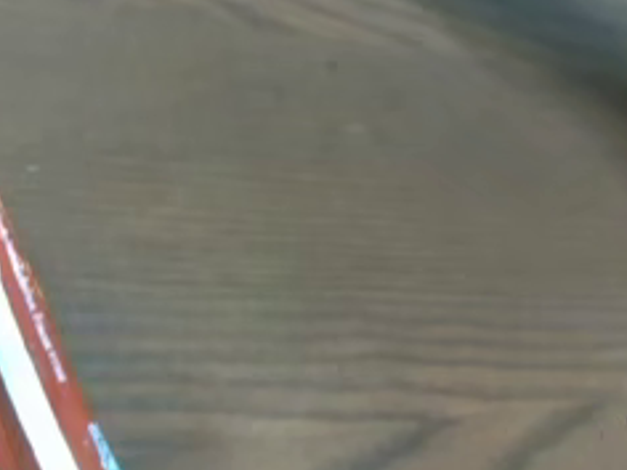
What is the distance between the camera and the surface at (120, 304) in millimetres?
271 millimetres
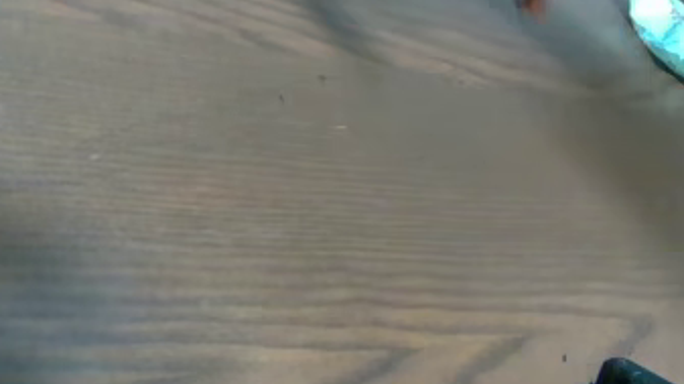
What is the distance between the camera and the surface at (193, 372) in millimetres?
251 millimetres
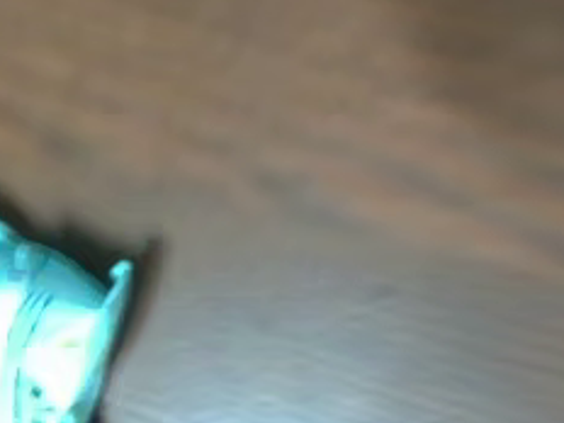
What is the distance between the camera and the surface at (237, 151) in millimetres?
260 millimetres
